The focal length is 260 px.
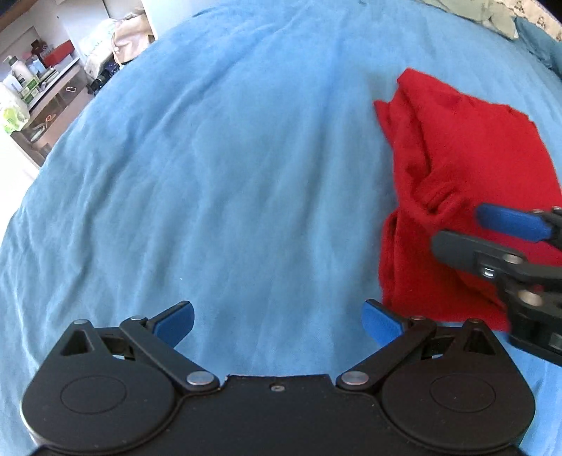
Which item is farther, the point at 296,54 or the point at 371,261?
the point at 296,54

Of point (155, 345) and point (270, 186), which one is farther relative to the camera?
point (270, 186)

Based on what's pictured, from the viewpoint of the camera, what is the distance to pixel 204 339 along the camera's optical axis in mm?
145

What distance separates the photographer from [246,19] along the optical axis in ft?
1.03

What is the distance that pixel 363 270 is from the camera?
0.16 m

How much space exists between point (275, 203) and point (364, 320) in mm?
96

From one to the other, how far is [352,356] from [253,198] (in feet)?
0.40

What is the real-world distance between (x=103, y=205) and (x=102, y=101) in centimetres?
16.3

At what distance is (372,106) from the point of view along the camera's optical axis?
222 mm

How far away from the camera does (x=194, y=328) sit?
0.485 feet

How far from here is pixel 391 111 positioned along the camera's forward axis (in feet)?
0.69

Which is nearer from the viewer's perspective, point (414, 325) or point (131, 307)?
point (414, 325)

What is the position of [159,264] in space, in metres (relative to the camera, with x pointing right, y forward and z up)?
(-0.079, 0.159, -0.015)

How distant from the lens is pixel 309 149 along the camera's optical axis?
0.642 ft

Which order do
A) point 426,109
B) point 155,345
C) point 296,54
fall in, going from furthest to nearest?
point 296,54, point 426,109, point 155,345

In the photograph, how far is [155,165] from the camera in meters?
0.19

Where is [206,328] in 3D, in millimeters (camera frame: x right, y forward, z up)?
(-45, 147, -52)

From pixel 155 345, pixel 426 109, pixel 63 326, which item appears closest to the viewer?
pixel 155 345

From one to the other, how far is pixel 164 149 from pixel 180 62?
0.15 m

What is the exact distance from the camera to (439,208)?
153 mm

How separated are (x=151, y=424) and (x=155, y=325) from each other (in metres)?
0.06

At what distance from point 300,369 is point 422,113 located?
0.22m

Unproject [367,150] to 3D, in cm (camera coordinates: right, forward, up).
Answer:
(7.2, 19.9, 7.5)
